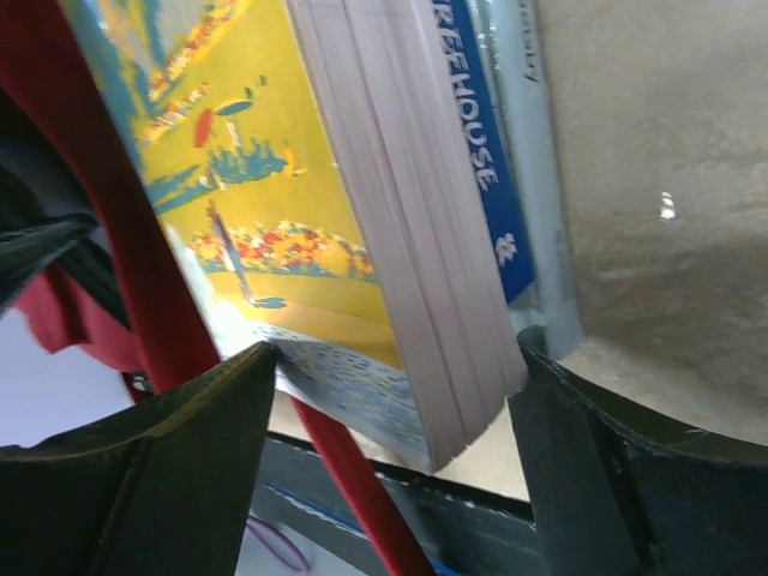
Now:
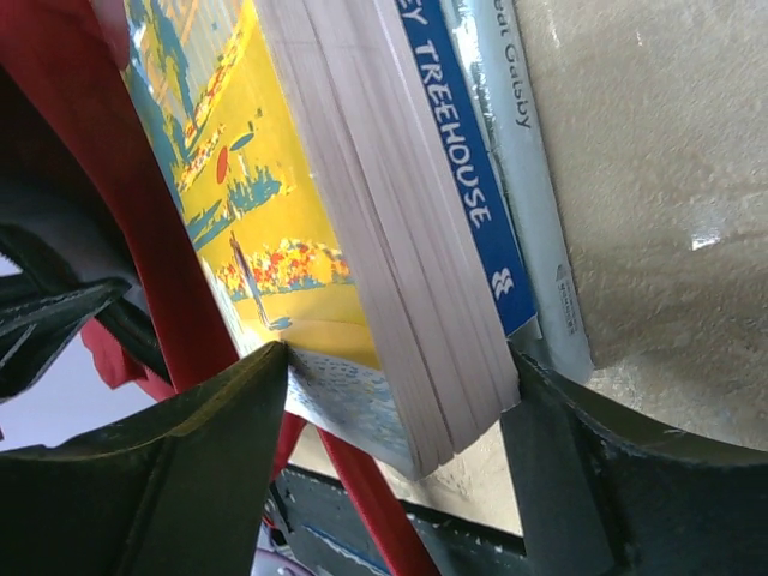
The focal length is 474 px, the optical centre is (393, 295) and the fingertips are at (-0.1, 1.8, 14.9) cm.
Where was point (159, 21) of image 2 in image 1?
out of view
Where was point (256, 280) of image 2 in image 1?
[240, 255]
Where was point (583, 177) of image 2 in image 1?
[587, 138]
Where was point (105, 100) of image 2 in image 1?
[33, 25]
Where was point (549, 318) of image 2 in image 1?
[545, 284]
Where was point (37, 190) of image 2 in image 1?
out of view
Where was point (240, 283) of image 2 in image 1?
[218, 255]
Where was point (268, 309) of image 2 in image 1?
[254, 286]
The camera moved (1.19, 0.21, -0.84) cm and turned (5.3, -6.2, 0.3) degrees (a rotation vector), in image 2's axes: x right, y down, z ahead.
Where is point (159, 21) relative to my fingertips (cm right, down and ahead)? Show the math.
Same point in image 1: out of view, so can't triangulate
Depth ~ 13.0 cm
Right of the camera ~ -6.5 cm
Down from the camera ~ -7.7 cm
From the fingertips = (right, down, depth) - fingertips = (-6.5, -7.7, 13.0) - (-0.1, 1.8, 14.9) = (-6.4, -9.5, -1.9) cm
Between the fingers? no
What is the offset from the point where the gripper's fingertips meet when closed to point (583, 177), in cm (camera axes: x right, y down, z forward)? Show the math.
Same point in image 1: (587, 138)
Lens distortion: small
Without the rotation = (587, 138) rotated by (-5.3, 6.2, -0.3) degrees = (643, 177)
Disparity in x = 643 - 583 = 60 px
Pixels from centre = 643 - 393 = 250 px
Depth = (focal length * move right - pixels from centre * move ahead) / disparity = (474 * 1.19 - 250 * (-0.84)) / 60 = (564.06 - (-210)) / 60 = 774.06 / 60 = 12.9 cm
Right of the camera = (x - centre x) * depth / focal length = (583 - 393) * 12.9 / 474 = 5.2 cm
Down from the camera = (y - centre y) * depth / focal length = (177 - 295) * 12.9 / 474 = -3.2 cm
From the fingertips = (right, down, depth) - fingertips = (5.2, -3.2, 12.9) - (-0.1, 1.8, 14.9) = (5.3, -5.0, -2.0) cm
Between the fingers? no
